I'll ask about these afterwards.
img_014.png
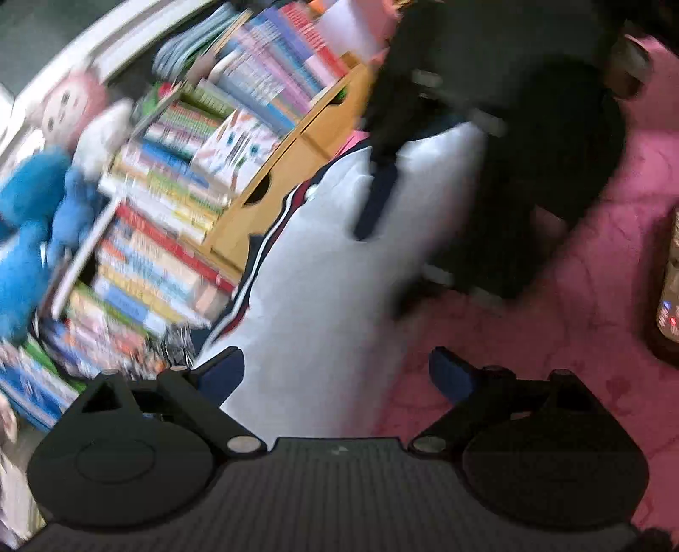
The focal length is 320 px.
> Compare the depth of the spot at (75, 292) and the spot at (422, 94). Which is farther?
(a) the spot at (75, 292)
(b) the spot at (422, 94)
a
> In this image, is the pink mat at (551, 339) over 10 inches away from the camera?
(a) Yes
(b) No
b
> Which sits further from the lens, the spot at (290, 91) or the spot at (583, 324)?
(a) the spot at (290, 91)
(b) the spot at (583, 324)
a
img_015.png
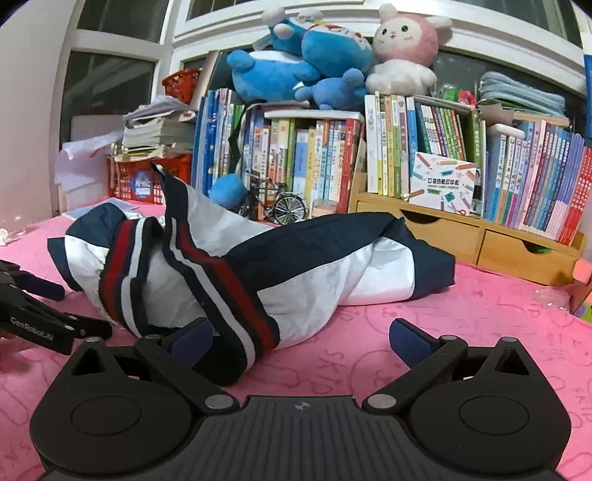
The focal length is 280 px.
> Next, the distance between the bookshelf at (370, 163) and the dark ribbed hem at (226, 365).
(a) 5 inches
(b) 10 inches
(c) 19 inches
c
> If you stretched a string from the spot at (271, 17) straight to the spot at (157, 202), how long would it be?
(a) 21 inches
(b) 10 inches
a
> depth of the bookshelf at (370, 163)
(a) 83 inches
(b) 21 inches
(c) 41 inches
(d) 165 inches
b
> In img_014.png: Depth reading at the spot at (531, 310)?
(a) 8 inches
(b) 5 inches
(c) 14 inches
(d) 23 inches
b
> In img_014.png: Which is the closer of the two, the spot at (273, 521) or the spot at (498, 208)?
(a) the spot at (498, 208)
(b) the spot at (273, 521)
b
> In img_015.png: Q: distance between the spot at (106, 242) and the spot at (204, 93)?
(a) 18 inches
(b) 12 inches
a
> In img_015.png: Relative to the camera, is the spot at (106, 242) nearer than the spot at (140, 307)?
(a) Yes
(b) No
b
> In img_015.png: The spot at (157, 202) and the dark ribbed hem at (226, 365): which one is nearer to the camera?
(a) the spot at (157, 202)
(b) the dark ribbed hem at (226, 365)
b
